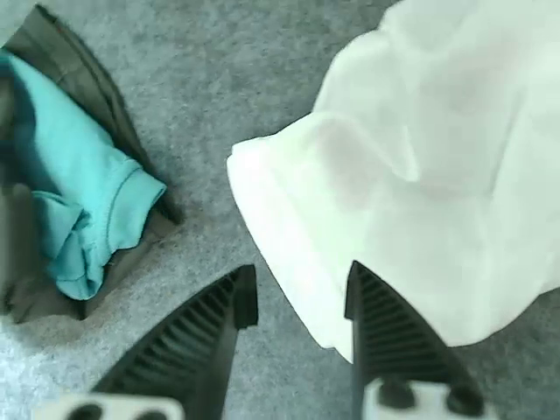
**how far is it point (51, 399) to the dark shirt at (95, 88)**
21.7 centimeters

**I'm checking: the dark shirt at (95, 88) further than 50 centimeters from the camera? Return a boolean.**
false

**how far is it point (70, 78) to the teal shirt at (79, 202)**
8.5 centimeters

**In this picture, how far from the camera is the teal shirt at (79, 202)?**
23.6 centimeters

